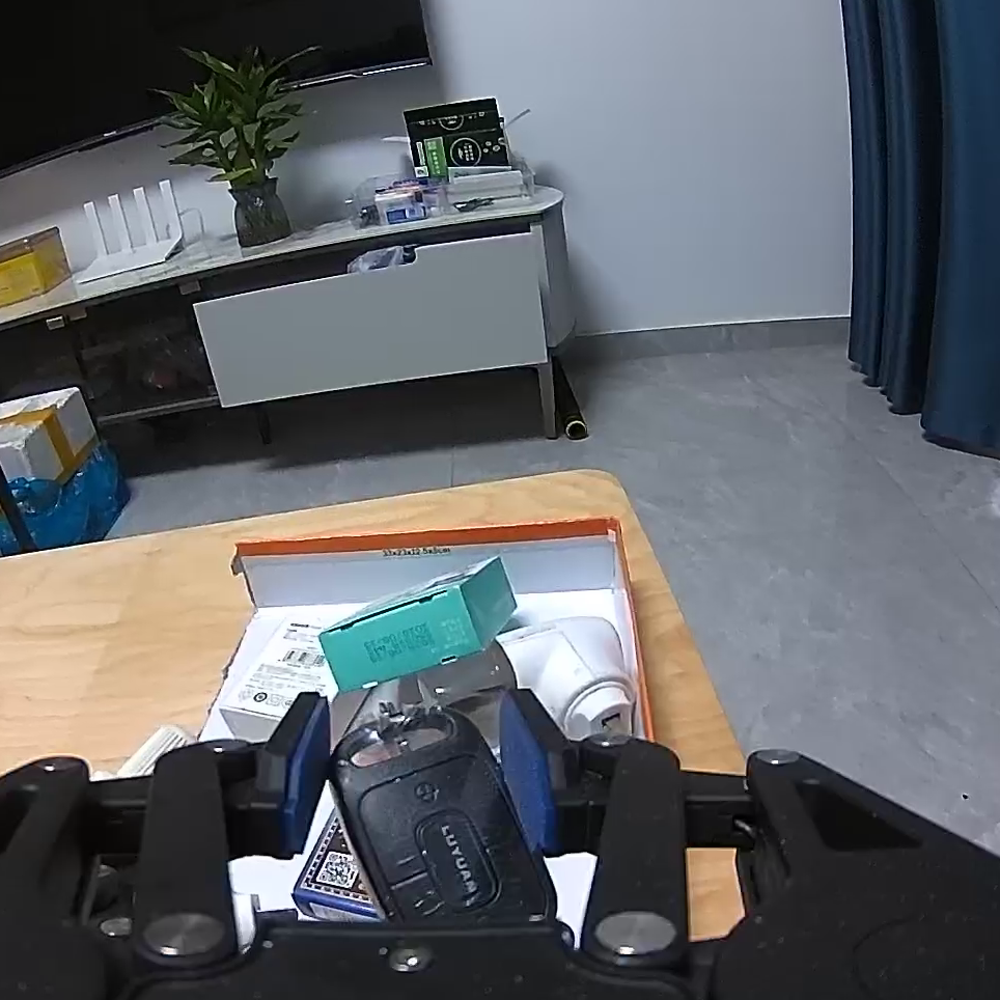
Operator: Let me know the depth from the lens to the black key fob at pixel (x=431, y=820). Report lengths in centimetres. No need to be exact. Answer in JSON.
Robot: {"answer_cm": 11}
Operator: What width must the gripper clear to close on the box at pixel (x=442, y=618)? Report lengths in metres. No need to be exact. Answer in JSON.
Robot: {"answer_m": 0.03}
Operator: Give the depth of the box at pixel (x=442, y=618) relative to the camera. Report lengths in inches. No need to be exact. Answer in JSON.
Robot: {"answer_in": 13}
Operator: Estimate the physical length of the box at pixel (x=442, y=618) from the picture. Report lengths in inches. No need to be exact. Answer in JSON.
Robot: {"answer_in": 4}
